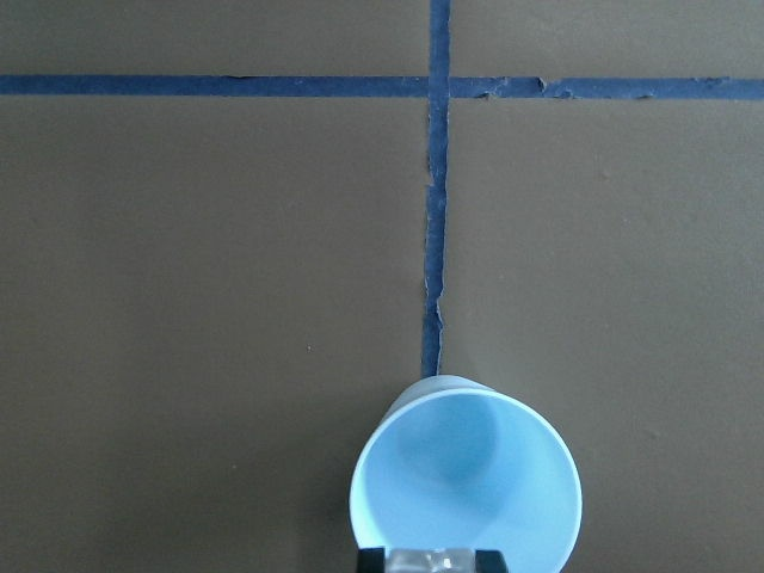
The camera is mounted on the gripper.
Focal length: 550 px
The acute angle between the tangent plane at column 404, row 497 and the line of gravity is 12 degrees.
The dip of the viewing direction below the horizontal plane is 87 degrees.
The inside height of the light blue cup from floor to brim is 75mm.
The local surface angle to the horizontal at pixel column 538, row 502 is 82 degrees.
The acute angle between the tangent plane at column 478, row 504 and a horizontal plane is 73 degrees.
